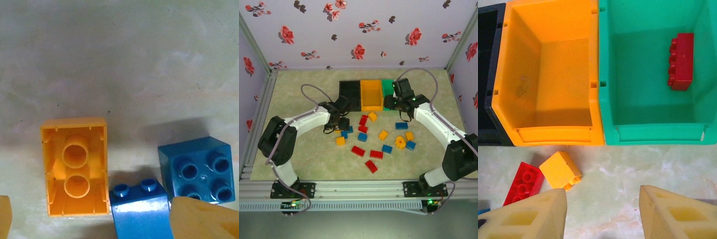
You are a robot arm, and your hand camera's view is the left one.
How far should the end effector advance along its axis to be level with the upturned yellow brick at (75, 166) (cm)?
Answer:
1.6
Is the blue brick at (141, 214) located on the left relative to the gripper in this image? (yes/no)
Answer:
No.
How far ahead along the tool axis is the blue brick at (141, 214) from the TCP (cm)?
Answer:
1.3
